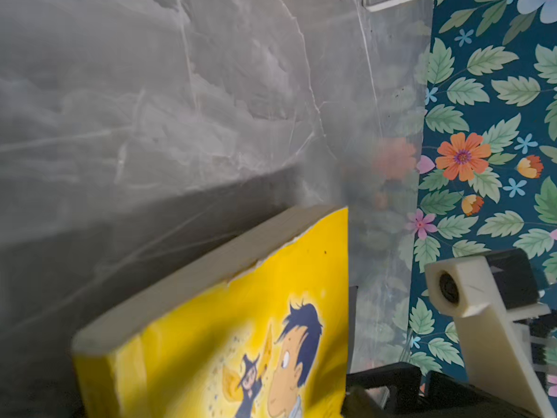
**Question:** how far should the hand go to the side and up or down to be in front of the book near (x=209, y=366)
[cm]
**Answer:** 0.6 centimetres left, 1.0 centimetres up

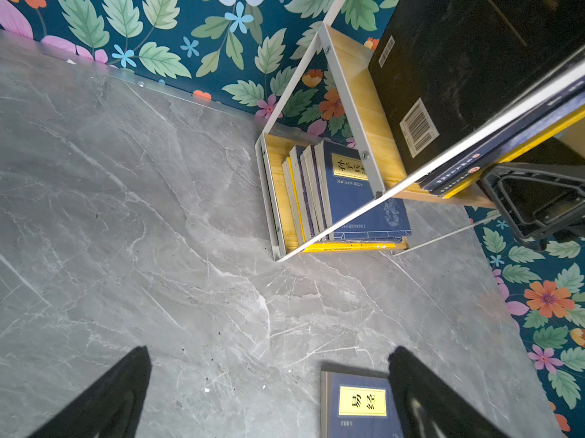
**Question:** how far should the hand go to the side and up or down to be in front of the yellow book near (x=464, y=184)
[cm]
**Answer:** 18.2 centimetres right, 1.5 centimetres up

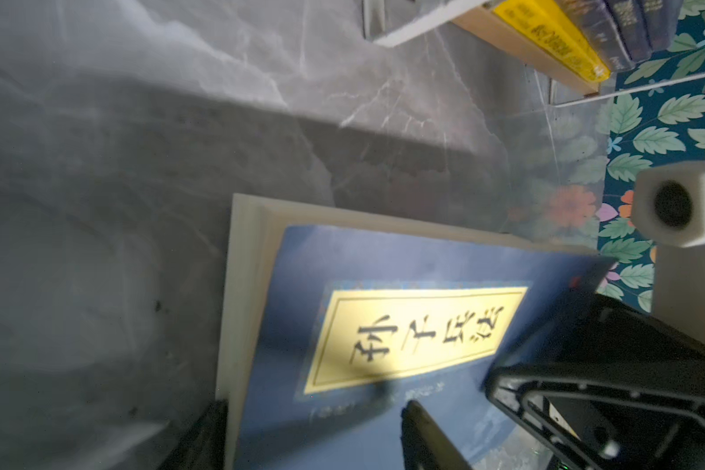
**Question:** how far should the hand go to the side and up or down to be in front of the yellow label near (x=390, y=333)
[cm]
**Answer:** 2.2 centimetres right, 2.9 centimetres up

